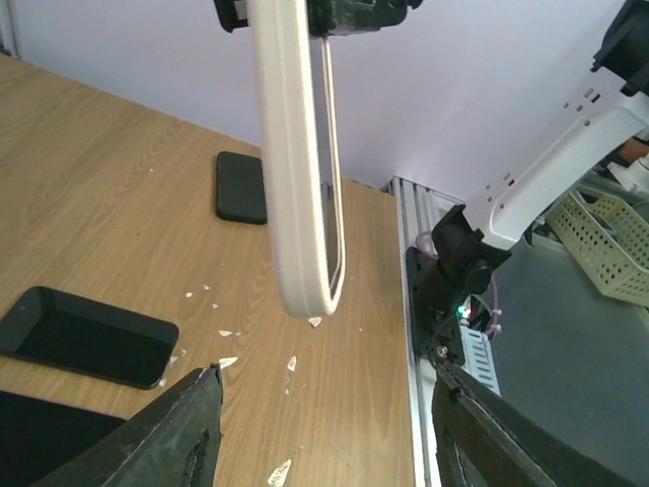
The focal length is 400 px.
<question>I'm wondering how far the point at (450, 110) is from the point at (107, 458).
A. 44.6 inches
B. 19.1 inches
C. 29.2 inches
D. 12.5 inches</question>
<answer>C. 29.2 inches</answer>
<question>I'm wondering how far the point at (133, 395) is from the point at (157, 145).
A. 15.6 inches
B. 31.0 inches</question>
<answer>A. 15.6 inches</answer>
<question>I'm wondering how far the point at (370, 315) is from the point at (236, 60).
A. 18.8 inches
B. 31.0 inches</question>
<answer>A. 18.8 inches</answer>
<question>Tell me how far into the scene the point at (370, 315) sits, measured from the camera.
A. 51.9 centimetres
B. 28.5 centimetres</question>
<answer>A. 51.9 centimetres</answer>
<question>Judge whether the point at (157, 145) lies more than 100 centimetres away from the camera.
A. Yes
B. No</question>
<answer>B. No</answer>
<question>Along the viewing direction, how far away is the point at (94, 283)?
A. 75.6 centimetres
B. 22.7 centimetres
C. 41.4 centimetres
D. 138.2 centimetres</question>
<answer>C. 41.4 centimetres</answer>
